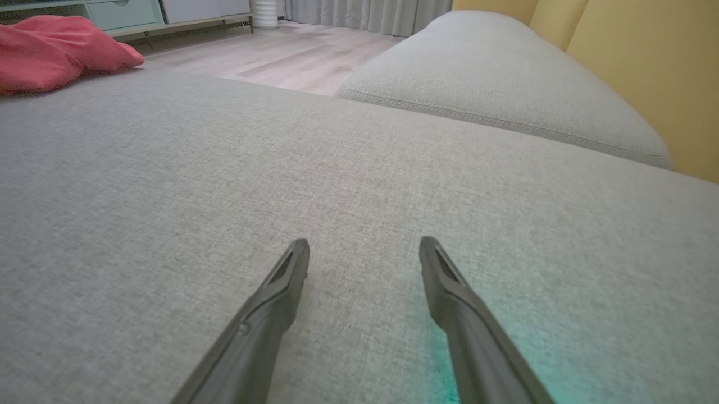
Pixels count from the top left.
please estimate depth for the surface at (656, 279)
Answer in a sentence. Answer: Along the camera's viewing axis, the surface at (656, 279) is 0.122 m out.
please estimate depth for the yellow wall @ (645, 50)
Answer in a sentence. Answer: Along the camera's viewing axis, the yellow wall @ (645, 50) is 0.567 m out.
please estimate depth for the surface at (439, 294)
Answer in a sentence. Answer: Along the camera's viewing axis, the surface at (439, 294) is 0.081 m out.
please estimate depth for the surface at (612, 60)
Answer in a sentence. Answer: Along the camera's viewing axis, the surface at (612, 60) is 0.702 m out.
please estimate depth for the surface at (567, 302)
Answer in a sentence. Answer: Along the camera's viewing axis, the surface at (567, 302) is 0.108 m out.
